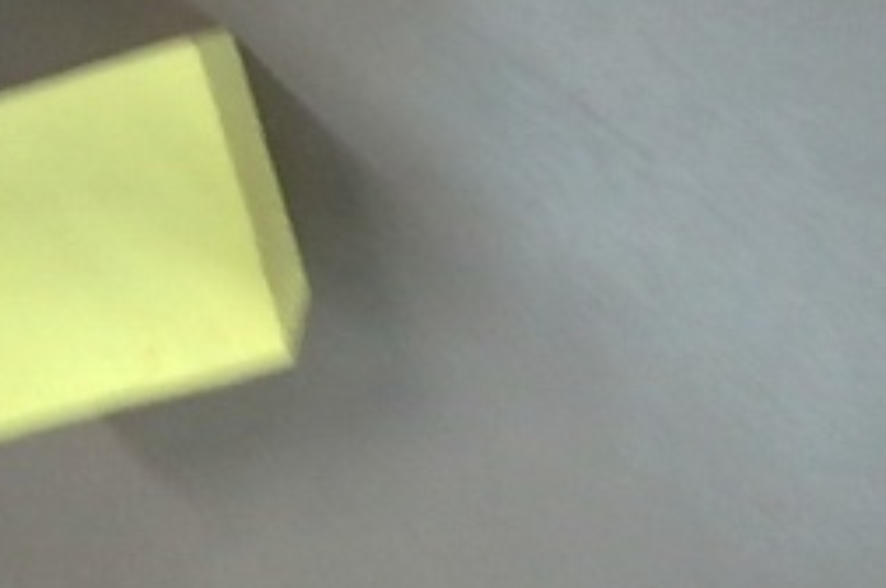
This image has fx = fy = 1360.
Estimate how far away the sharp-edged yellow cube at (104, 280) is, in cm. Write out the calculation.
Physical size ~ 6.0 cm
Edges: (44, 79), (142, 404)
Size in pixels = sqrt((142 - 44)**2 + (404 - 79)**2) = 339 px
Distance = focal length * physical size / size in pixels = 1360 * 6.0 / 339 = 24.1 cm
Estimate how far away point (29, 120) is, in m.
0.237
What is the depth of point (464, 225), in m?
0.299
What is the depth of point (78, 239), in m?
0.239
